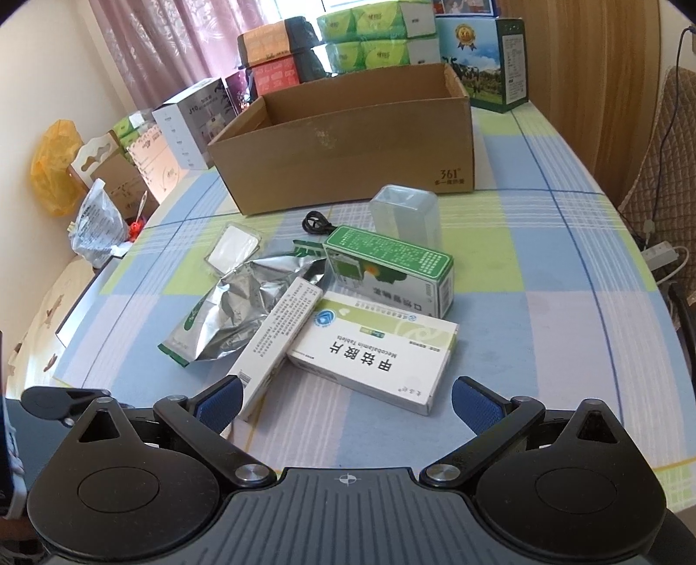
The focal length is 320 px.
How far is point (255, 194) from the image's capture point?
1.419ft

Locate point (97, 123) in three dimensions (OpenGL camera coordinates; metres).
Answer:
(-1.568, 1.112, -1.344)

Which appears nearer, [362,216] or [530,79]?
[362,216]

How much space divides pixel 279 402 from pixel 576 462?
241mm

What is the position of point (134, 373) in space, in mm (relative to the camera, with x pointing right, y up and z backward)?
(-253, -87, -319)

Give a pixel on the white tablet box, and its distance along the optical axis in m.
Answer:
[373, 352], 0.243 m

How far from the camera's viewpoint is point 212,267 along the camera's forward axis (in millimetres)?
366

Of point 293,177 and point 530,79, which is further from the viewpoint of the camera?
point 530,79

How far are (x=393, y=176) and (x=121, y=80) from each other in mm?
2169

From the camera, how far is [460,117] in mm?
301

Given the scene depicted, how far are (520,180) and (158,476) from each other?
47.2 centimetres

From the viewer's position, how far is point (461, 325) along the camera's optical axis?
0.880ft

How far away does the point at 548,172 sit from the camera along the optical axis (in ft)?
1.237

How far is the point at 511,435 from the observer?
6.7 centimetres

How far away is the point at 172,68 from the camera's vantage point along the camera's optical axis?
50.52 inches

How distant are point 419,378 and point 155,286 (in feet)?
1.296

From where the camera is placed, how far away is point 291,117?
20.71 inches

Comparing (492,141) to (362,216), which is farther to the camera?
(492,141)
